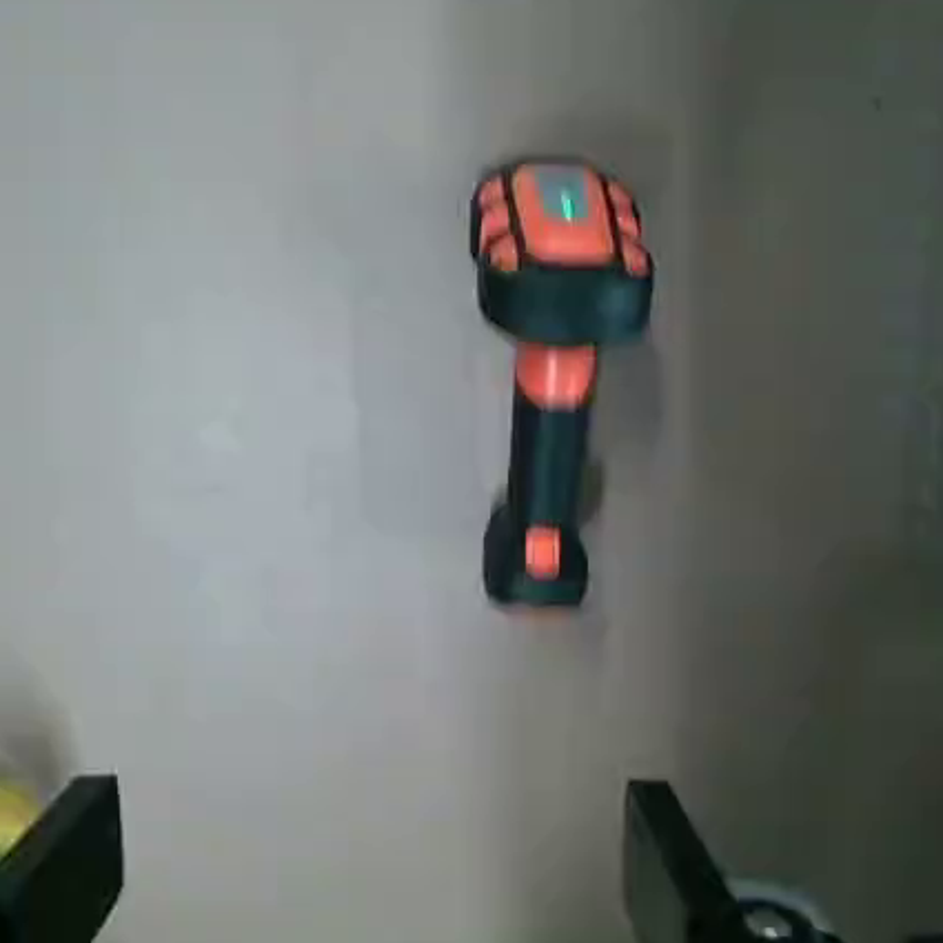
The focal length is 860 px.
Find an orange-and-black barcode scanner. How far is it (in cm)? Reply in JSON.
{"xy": [555, 225], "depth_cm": 34.3}
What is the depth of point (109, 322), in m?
0.420
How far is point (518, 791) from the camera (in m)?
0.519
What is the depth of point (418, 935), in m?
0.561
